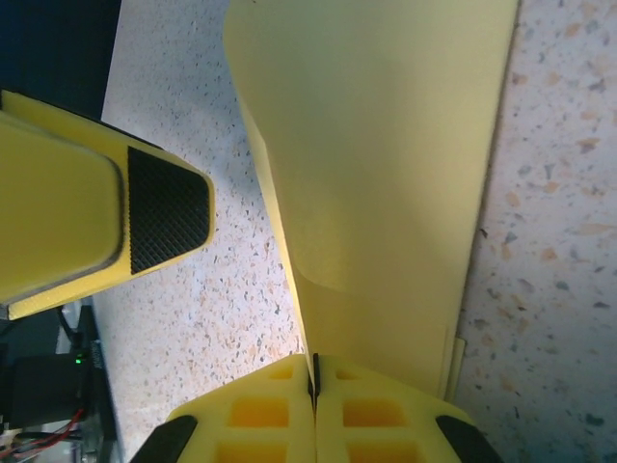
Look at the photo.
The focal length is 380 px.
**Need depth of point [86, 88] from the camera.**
52.2 cm

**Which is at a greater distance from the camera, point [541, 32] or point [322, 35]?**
point [322, 35]

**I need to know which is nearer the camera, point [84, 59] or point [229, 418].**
point [229, 418]

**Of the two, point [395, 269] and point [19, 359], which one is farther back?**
point [19, 359]

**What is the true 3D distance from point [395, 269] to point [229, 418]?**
5.1 cm

